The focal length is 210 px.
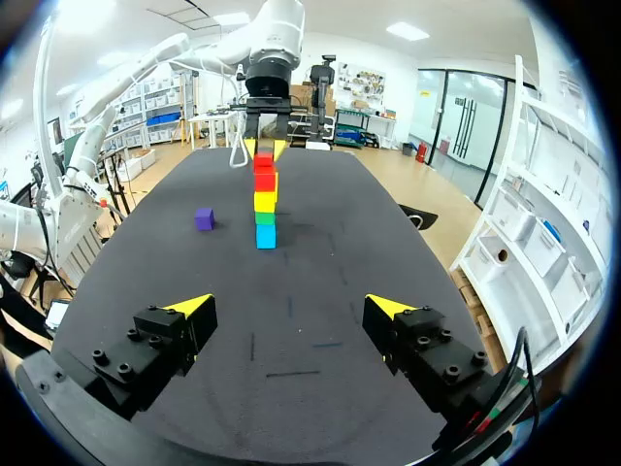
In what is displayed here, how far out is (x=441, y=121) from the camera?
11.017 feet

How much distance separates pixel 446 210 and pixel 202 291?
9.735 feet

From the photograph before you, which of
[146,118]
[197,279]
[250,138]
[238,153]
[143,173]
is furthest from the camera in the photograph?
[146,118]

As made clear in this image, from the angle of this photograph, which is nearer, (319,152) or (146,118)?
(319,152)

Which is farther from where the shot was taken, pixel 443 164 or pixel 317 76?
pixel 443 164

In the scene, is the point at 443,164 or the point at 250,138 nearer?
the point at 250,138

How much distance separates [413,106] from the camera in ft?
13.515

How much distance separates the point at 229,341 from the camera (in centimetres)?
20.2

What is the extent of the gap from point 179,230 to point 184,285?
0.139 meters

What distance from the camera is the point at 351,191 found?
52.9 cm

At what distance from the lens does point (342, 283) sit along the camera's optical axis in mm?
286

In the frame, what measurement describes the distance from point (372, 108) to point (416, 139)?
143.0 centimetres

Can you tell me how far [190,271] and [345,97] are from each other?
16.773ft

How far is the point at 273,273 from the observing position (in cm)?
29.4

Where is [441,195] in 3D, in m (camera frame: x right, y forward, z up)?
(2.247, 2.611, 0.475)

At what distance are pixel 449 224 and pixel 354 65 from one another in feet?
13.694

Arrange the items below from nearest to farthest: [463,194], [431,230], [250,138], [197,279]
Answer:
[197,279] → [250,138] → [431,230] → [463,194]

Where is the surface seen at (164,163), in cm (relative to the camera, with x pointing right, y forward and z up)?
(-217.4, 274.3, 102.4)

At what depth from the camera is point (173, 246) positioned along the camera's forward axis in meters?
0.316

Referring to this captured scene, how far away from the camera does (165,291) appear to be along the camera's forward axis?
24.0 centimetres

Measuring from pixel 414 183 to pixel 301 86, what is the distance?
282.2 cm

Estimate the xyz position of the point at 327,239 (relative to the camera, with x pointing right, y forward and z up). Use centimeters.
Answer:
(5.4, 36.5, -2.4)

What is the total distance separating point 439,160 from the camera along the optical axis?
145.25 inches
